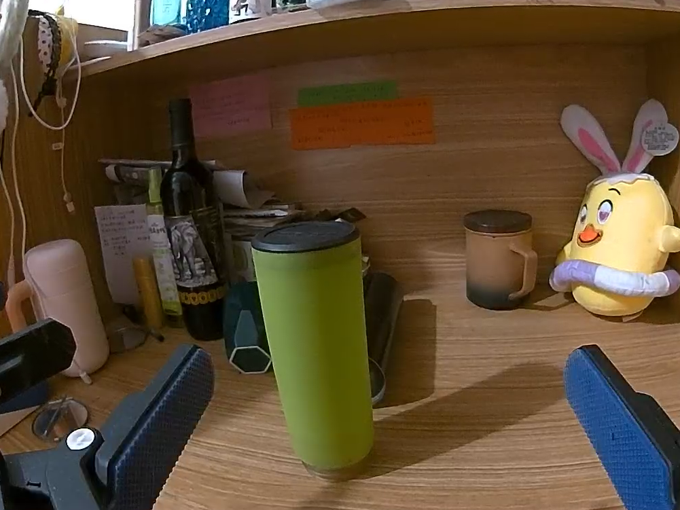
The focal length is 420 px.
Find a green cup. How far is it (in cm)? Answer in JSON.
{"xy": [306, 263], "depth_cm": 22.6}
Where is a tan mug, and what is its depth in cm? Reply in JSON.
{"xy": [502, 263], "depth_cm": 51.0}
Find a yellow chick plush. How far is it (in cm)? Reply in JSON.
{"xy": [611, 263], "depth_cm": 42.7}
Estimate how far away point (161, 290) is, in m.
0.520
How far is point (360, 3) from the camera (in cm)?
34.0
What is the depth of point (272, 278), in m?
0.231
